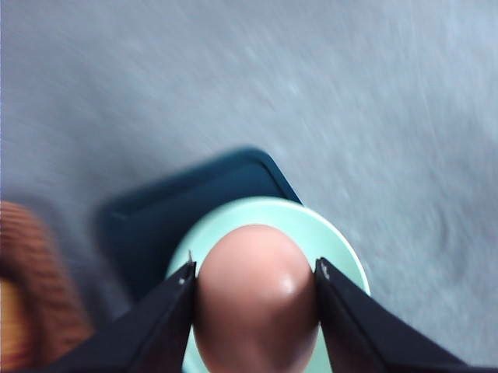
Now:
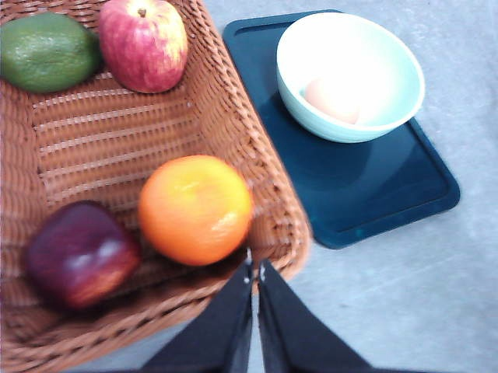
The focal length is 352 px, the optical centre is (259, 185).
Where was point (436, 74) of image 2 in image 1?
[374, 207]
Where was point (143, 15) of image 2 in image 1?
out of view
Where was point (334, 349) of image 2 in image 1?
on the gripper
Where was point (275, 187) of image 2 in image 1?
out of view
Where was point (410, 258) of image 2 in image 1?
out of view
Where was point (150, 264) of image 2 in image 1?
out of view
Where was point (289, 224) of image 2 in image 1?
out of view
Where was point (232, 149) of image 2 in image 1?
out of view
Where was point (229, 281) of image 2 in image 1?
on the gripper
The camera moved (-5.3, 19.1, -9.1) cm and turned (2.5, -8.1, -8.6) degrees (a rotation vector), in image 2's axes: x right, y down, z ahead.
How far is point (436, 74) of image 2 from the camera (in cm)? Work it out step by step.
In image 1: (374, 207)
Lens distortion: small
Corrected for the turn = (374, 207) rotated by (-2.5, 8.1, 8.6) degrees = (426, 246)
Disparity in y = 246 - 74 = 172 px
Pixels from centre = 246 - 185 = 61 px
Depth = (focal length * move down - pixels from centre * move ahead) / disparity = (352 * 19.1 - 61 * (-9.1)) / 172 = (6723.2 - (-555.1)) / 172 = 7278.3 / 172 = 42.3 cm
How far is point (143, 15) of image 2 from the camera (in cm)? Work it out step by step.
In image 1: out of view, so can't triangulate
Estimated depth ≈ 28.4 cm
